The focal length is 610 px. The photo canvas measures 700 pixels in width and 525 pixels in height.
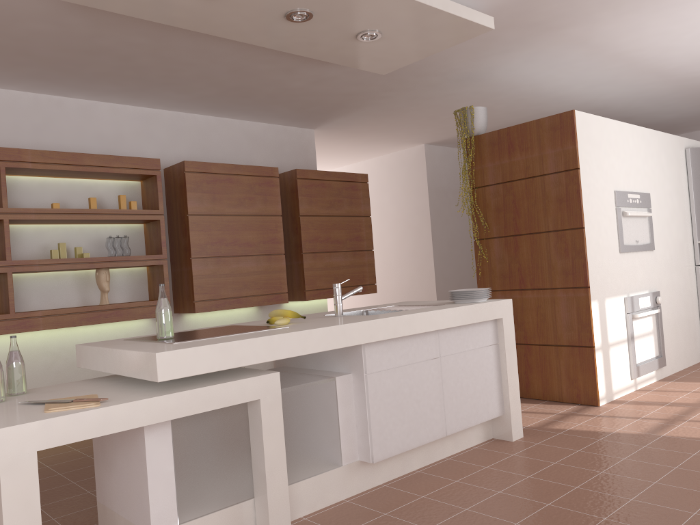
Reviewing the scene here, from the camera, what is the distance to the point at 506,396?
3.43 metres

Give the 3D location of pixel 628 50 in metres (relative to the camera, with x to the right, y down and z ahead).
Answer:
(2.06, -1.56, 4.48)

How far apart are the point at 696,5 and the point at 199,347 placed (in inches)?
143

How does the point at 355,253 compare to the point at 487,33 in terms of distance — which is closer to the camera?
the point at 487,33

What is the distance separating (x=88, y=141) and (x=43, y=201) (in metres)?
0.61

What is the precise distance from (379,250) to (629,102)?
3378 millimetres

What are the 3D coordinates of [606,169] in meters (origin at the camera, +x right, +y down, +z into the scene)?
(1.84, -0.67, 4.35)

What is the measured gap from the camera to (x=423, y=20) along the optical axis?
3.30 m

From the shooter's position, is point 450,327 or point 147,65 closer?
point 450,327

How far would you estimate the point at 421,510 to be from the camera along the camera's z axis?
2.54 metres

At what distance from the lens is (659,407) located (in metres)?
3.92

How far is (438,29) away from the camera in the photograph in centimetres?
344

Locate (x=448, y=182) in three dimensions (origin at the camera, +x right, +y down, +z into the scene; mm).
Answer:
(1230, -1000, 7550)

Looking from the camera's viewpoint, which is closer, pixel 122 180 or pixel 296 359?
pixel 296 359

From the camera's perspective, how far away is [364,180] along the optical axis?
6.06 meters

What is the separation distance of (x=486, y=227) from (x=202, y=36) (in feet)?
7.97

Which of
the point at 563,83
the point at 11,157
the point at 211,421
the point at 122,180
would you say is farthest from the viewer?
the point at 563,83

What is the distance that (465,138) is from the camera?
4.69 meters

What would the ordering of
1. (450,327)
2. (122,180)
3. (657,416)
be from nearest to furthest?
(450,327) → (657,416) → (122,180)

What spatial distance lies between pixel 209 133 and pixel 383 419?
3.44 meters

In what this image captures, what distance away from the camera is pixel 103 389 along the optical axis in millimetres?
2320

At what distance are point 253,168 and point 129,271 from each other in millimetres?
1331

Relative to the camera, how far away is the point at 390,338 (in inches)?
111
